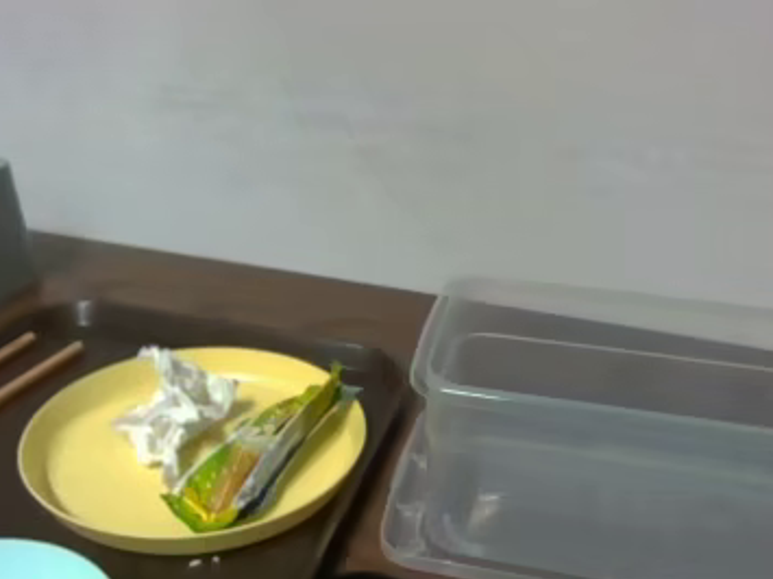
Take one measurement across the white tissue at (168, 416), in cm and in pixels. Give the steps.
Real size ≈ 6.4 cm
Edges: (146, 465), (192, 364)
Apparent size = √((192 - 146)² + (465 - 364)²) = 111 px
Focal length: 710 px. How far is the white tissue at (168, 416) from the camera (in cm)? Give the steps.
Depth = focal length × real size / apparent size = 710 × 6.4 / 111 = 40.9 cm
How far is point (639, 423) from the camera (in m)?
0.311
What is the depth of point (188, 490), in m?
0.353
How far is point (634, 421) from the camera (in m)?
0.310
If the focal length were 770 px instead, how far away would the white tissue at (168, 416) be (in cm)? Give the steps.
Depth = focal length × real size / apparent size = 770 × 6.4 / 111 = 44.4 cm
